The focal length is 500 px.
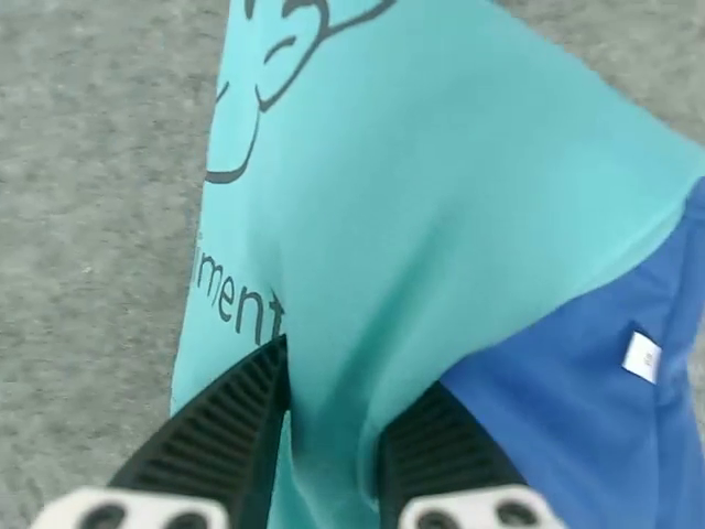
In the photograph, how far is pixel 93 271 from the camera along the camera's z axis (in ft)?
0.718

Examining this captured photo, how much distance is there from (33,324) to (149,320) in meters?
0.047

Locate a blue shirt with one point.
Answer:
[584,419]

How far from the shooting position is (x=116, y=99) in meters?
0.217

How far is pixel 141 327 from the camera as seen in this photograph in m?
0.225

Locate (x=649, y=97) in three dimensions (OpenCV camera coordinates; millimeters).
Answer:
(151, -88, 263)

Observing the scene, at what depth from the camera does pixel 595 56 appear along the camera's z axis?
25.6 centimetres

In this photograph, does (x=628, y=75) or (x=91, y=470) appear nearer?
(x=91, y=470)

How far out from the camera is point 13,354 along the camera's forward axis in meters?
0.216

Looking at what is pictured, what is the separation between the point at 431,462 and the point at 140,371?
17.9cm

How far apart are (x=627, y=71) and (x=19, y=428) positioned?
1.112ft

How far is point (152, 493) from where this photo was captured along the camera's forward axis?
0.078 m

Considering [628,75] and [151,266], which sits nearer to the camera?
[151,266]

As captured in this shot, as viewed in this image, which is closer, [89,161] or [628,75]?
[89,161]

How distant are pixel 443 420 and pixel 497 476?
0.017m

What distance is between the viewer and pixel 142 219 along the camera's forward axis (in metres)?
0.221

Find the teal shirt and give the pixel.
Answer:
(441, 197)

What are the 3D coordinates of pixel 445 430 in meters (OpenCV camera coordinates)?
(0.016, 0.032, 0.096)

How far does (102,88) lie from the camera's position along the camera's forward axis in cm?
21.6
